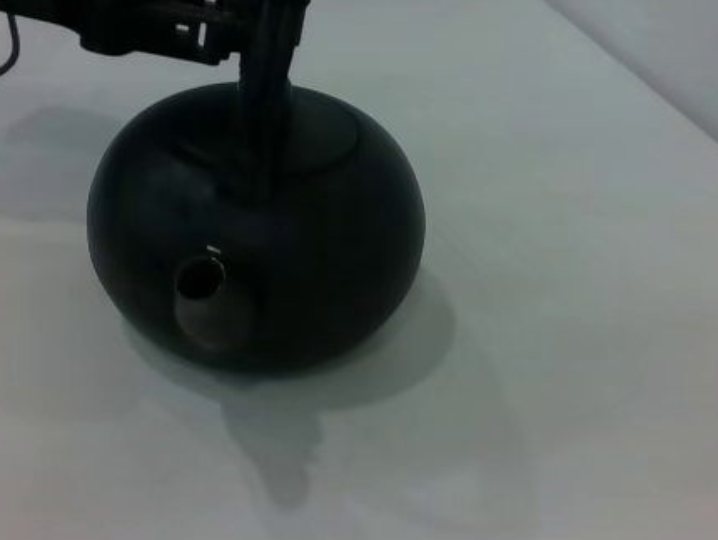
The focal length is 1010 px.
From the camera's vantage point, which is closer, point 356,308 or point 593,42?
point 356,308

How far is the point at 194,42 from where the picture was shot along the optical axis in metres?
0.35

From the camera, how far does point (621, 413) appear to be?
1.203 feet

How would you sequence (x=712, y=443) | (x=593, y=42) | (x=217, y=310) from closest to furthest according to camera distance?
(x=217, y=310), (x=712, y=443), (x=593, y=42)

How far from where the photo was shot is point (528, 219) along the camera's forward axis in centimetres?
46.8

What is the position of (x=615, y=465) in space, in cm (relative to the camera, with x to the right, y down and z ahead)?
(8.6, 6.6, 34.6)

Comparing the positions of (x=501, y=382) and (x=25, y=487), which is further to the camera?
(x=501, y=382)

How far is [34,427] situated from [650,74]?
1.385 ft

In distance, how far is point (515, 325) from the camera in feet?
1.32

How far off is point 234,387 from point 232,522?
60mm

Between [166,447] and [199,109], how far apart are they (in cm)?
11.4

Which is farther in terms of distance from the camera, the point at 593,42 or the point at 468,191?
the point at 593,42

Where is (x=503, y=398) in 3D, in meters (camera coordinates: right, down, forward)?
(0.052, 0.047, 0.368)

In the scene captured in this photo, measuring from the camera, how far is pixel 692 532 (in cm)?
32.6

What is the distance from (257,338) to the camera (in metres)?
0.33

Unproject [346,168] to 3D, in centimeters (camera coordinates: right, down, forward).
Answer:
(-0.4, -3.4, 33.7)

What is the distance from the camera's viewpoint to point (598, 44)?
0.65 m

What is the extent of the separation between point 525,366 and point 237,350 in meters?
0.12

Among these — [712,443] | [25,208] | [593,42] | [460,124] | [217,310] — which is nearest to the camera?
[217,310]

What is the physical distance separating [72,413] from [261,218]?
0.10 metres

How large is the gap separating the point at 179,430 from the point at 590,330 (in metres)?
0.17

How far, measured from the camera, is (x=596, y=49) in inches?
25.08

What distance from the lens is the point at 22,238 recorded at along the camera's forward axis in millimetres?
420
